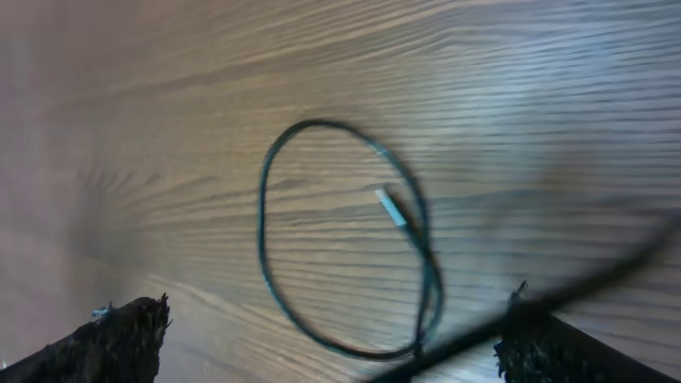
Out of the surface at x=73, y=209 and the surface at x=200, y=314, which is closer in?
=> The surface at x=200, y=314
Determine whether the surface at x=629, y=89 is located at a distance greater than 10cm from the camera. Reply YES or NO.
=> YES
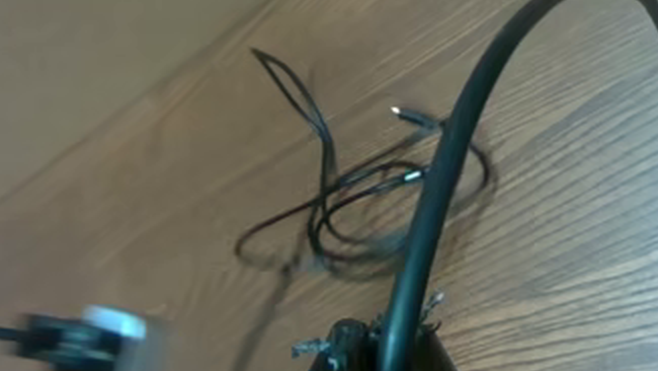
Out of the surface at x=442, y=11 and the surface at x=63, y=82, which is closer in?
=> The surface at x=442, y=11
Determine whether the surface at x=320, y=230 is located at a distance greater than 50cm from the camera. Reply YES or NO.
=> YES
